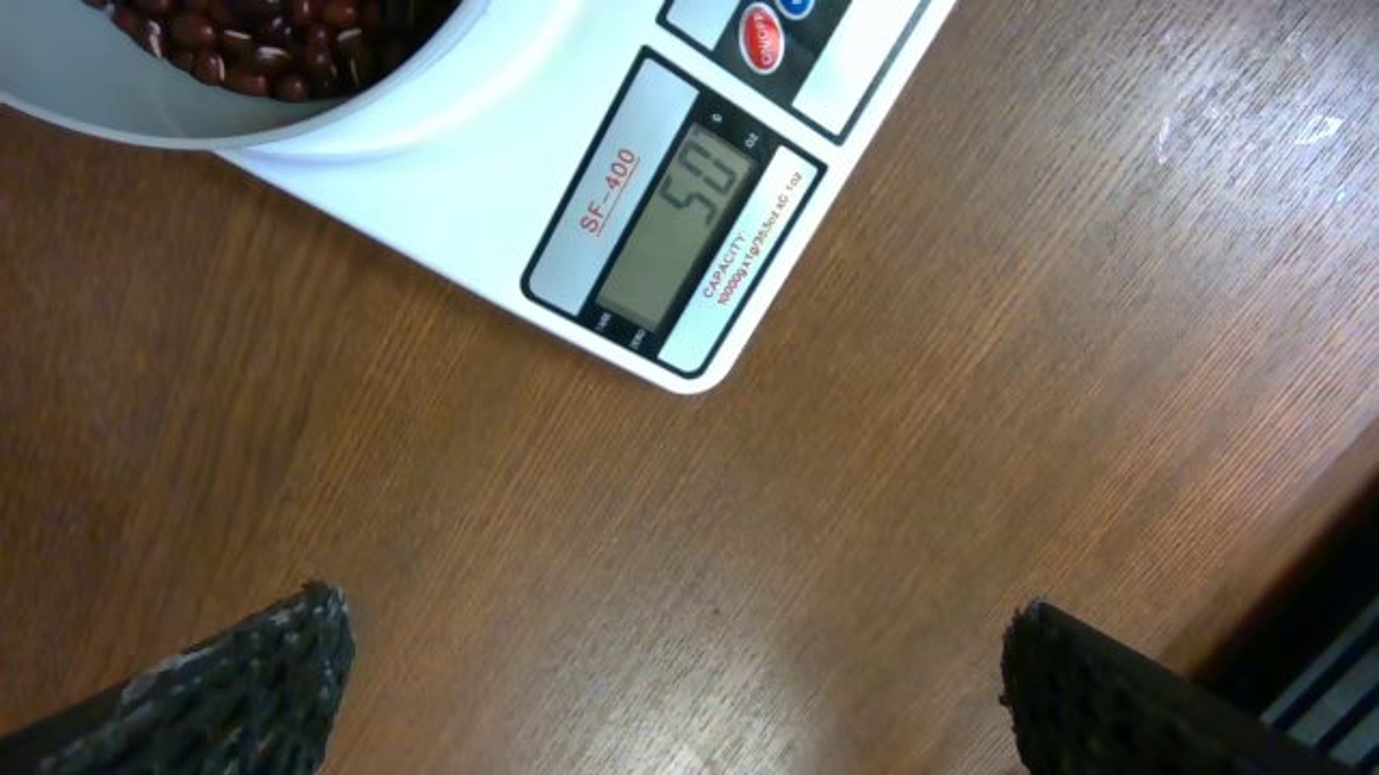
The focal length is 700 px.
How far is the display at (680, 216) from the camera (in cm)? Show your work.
Actual size ≈ 5.2 cm
Edge pixels: (621, 315), (725, 142)
Apparent size = √((725 - 621)² + (315 - 142)²) = 202 px
Depth = focal length × actual size / apparent size = 700 × 5.2 / 202 = 18.0 cm
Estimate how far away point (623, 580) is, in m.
0.23
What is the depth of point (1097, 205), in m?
0.20
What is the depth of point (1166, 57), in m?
0.19
